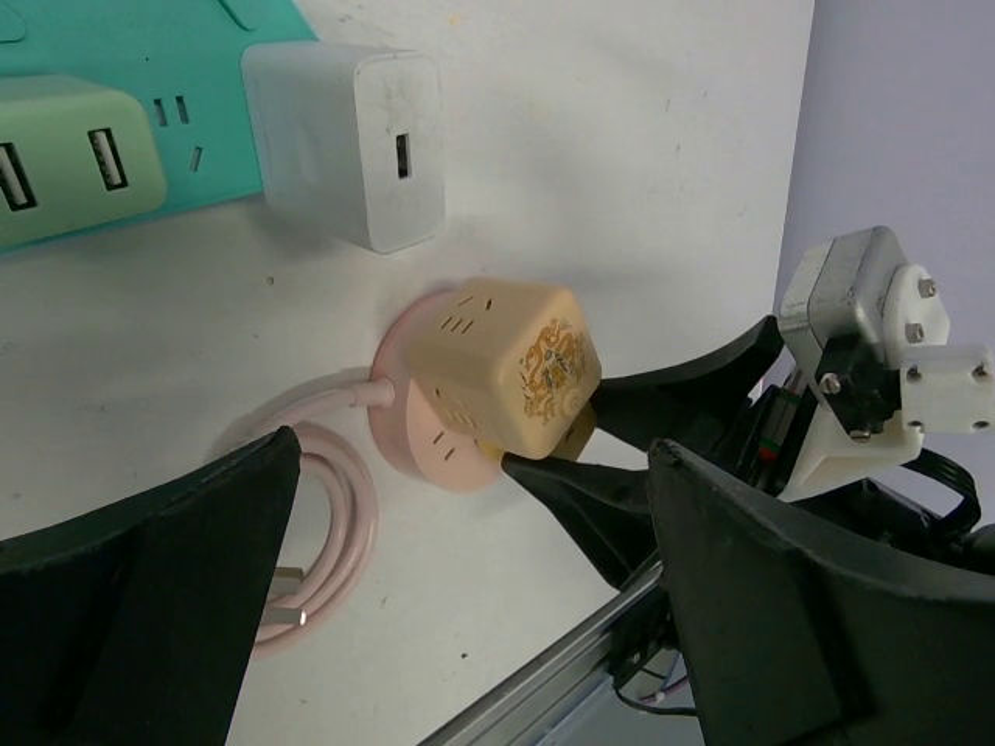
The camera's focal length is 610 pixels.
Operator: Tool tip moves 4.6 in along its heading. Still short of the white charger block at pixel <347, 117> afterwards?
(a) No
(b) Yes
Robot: (a)
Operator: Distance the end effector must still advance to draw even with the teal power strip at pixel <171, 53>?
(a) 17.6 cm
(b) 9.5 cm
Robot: (b)
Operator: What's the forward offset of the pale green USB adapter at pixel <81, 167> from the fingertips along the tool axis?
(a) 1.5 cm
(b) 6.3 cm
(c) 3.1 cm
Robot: (c)
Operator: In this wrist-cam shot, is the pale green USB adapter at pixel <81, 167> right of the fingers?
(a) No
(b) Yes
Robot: (a)
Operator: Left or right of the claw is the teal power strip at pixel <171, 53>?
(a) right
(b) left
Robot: (b)
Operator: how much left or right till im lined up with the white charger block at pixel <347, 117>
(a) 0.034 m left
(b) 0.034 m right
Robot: (a)
